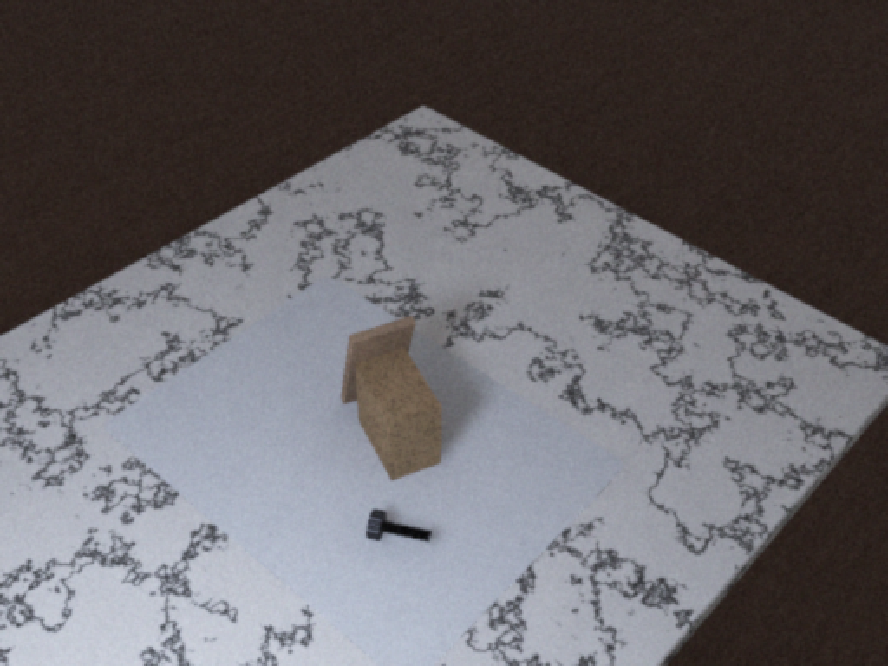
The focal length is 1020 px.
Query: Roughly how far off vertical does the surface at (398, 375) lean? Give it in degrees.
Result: ~90 degrees
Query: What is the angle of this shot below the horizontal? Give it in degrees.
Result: ~44 degrees
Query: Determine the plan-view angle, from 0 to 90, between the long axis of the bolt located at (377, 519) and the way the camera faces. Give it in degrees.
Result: ~77 degrees
